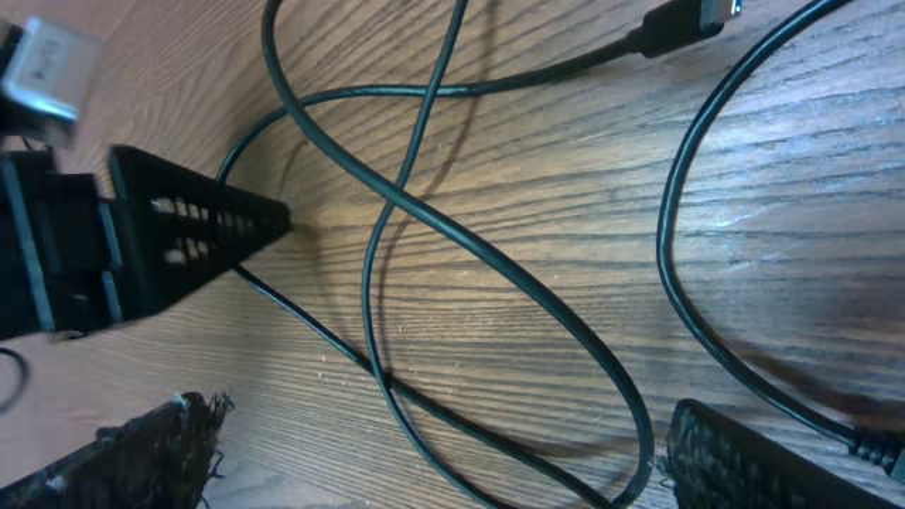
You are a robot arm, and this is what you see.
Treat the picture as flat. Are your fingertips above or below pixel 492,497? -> above
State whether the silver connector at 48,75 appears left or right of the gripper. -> left
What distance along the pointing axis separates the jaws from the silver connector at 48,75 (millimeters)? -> 125 millimeters
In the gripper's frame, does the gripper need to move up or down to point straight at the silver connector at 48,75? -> up
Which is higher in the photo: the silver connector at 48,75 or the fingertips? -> the silver connector at 48,75
